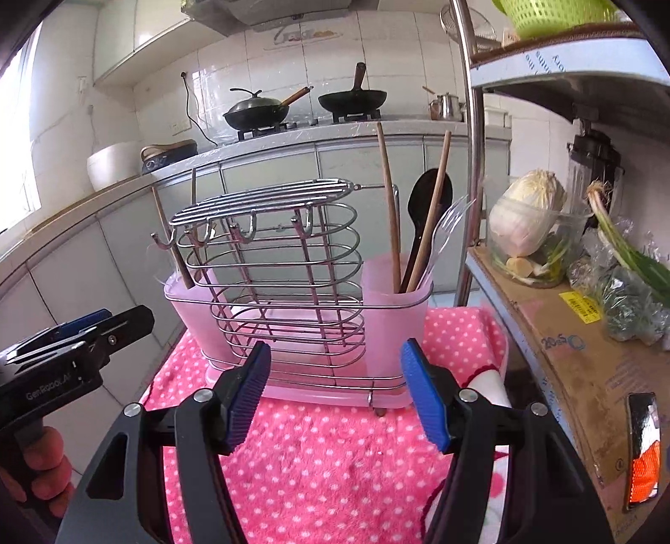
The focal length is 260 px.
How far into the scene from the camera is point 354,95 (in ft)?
2.90

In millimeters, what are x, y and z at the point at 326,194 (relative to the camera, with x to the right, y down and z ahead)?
(-6, -51, 167)

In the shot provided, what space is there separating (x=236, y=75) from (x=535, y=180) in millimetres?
1580

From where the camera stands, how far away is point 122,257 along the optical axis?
773 mm

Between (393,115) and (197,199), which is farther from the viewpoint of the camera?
(393,115)

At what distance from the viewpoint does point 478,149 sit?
0.42 m

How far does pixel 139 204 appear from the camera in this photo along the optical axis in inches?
33.91

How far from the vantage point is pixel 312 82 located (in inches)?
46.08

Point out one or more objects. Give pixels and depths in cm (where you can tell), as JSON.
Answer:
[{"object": "metal shelf post", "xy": [473, 167], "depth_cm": 44.6}, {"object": "clear fork", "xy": [451, 222]}, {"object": "black spoon", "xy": [424, 197], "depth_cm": 19.5}, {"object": "cabbage", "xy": [526, 218], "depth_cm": 33.3}]

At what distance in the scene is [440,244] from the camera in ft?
0.59

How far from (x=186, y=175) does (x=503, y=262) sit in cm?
114.5

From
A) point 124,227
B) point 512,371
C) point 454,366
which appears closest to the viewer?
point 454,366

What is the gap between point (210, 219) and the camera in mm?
169

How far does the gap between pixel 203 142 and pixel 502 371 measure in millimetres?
1762

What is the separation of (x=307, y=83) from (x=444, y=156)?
1.41 meters

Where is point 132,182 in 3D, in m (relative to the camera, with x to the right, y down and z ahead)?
(-0.841, -0.376, 0.793)

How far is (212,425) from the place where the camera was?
61 millimetres
